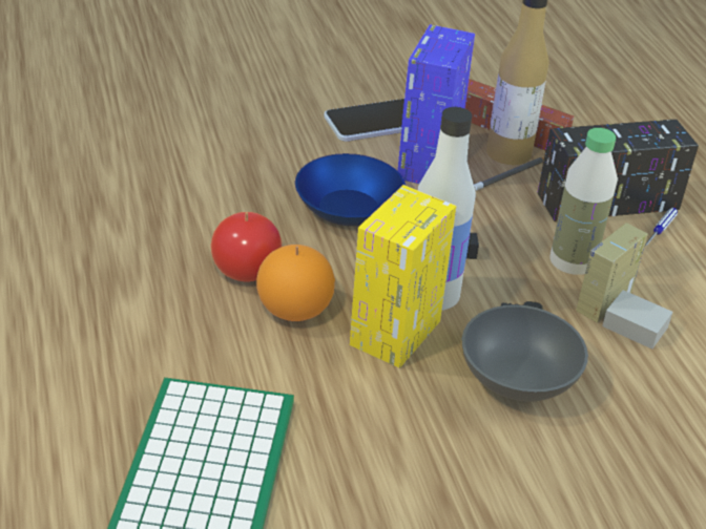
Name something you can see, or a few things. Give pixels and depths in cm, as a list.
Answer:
- phone (367, 120): 151.2 cm
- screwdriver (663, 224): 136.2 cm
- pencil (507, 173): 143.4 cm
- block (637, 319): 120.1 cm

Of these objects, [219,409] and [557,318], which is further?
[557,318]

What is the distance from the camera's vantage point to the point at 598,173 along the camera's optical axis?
1.212m

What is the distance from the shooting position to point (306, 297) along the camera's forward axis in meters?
1.156

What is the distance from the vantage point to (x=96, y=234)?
1299 mm

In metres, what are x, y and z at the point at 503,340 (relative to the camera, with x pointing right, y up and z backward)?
(0.158, -0.080, -1.182)

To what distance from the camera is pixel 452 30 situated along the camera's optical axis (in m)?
1.376

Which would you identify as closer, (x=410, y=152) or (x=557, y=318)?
(x=557, y=318)

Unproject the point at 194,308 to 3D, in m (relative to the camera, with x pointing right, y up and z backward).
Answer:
(-0.170, -0.047, -1.210)

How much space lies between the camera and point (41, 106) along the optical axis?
1.507 m

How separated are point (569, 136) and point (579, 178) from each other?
133 millimetres

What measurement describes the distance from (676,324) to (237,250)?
486mm

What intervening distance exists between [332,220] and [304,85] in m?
0.350

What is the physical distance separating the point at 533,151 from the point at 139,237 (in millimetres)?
535

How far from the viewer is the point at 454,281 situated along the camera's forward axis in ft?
3.973

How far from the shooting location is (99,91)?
5.068 feet

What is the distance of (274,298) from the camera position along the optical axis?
3.808 ft
